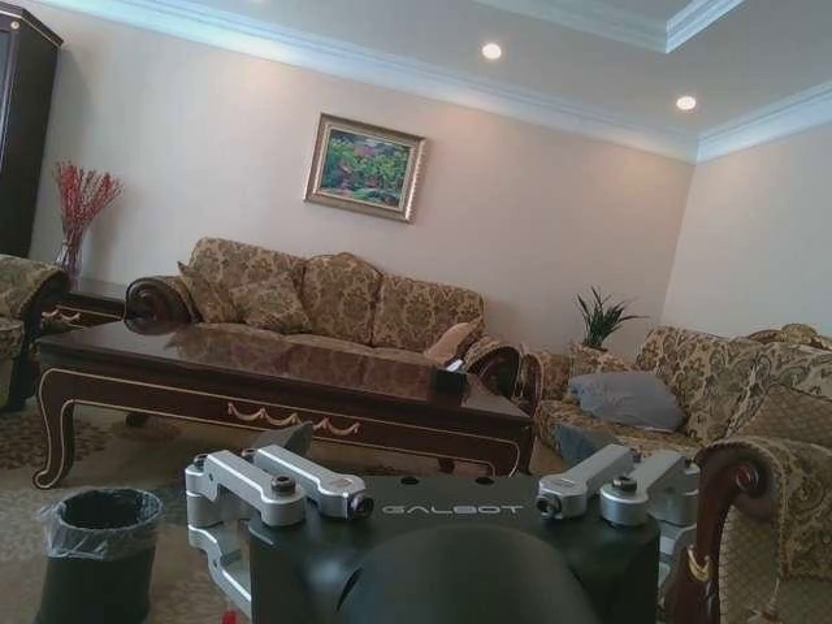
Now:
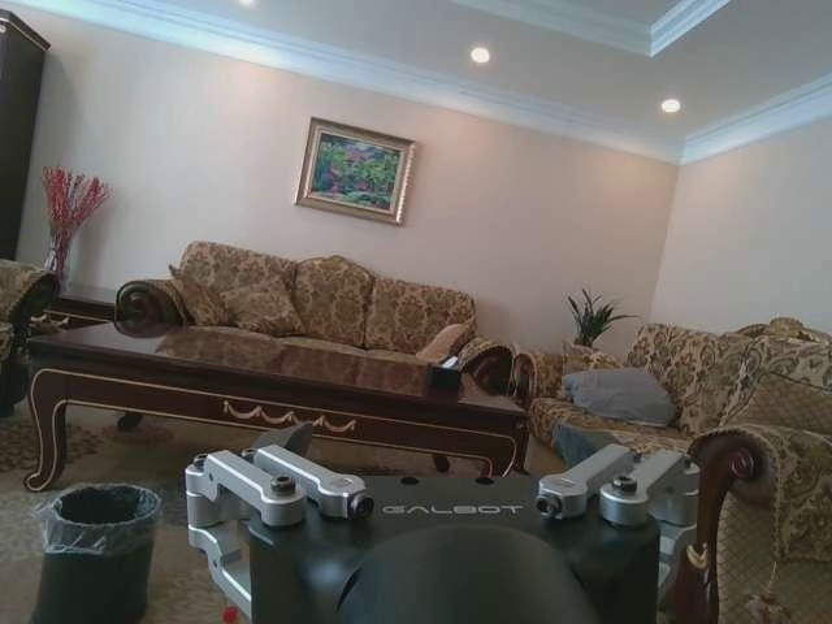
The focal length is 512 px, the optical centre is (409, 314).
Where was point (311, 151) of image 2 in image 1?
[320, 147]
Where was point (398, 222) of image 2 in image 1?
[407, 220]
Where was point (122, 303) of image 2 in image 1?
[132, 300]
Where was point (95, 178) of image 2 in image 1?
[107, 174]
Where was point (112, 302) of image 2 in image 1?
[122, 298]
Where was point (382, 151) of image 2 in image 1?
[392, 148]
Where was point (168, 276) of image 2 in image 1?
[177, 272]
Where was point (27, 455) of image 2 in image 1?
[37, 452]
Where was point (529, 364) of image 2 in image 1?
[536, 365]
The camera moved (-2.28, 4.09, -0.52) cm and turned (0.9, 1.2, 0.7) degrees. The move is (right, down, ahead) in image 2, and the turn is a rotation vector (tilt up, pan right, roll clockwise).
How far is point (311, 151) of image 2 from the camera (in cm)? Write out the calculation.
Match in image 1: (320, 147)
Lens distortion: small
Corrected for the turn = (320, 147) rotated by (-0.9, -1.2, -0.7) degrees = (307, 156)
Disparity in y = 156 - 151 = 5 px, too small to triangulate
Depth by eye ≈ 370.1 cm
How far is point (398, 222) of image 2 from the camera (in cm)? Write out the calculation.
Match in image 1: (407, 220)
Lens distortion: small
Corrected for the turn = (407, 220) rotated by (-0.9, -1.2, -0.7) degrees = (395, 228)
Disparity in y = 228 - 222 = 6 px, too small to triangulate
Depth by eye ≈ 383.0 cm
